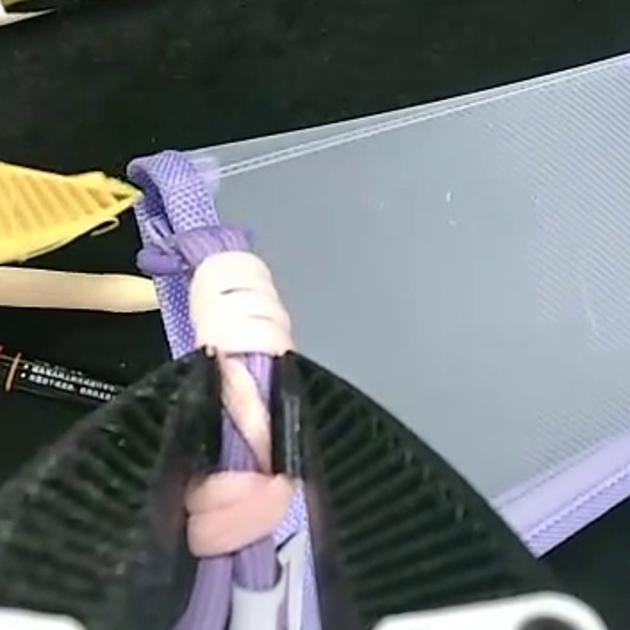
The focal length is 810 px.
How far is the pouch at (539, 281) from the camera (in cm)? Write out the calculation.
Actual span ≈ 14.5 cm
Edge pixels: (492, 90), (597, 517)
Span in pixels = √((597 − 492)² + (517 − 90)²) = 440 px
Depth = focal length × actual span / span in pixels = 810 × 14.5 / 440 = 26.7 cm
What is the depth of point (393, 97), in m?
0.262
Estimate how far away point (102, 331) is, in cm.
23.9
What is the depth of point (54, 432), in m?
0.235
